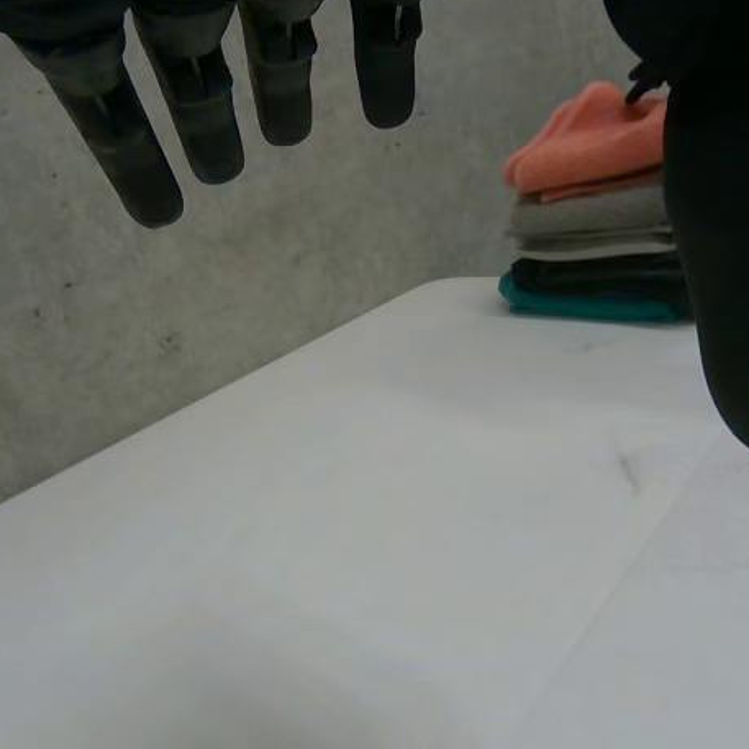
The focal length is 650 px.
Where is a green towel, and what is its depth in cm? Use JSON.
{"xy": [589, 307], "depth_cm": 64.8}
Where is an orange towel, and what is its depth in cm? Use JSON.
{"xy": [595, 141], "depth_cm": 59.2}
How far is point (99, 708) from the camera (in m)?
0.315
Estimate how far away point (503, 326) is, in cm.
70.8
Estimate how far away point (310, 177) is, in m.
0.835
